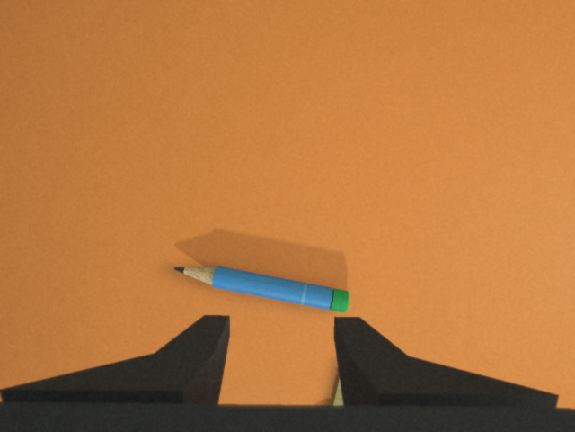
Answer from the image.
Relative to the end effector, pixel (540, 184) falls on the right.
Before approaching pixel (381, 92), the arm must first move two inches to the right and two inches up.
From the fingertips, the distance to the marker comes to four inches.
